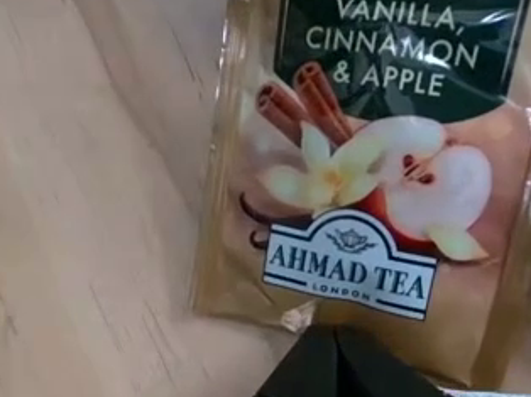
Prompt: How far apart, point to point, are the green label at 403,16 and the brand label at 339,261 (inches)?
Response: About 1.7in apart.

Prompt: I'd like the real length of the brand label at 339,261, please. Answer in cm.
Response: I'd say 3.1cm.

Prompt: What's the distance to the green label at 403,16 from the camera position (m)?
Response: The depth is 0.094m.

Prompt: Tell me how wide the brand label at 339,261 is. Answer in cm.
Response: Around 1.6cm across.

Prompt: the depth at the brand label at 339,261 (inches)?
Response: Estimated at 4.0in.

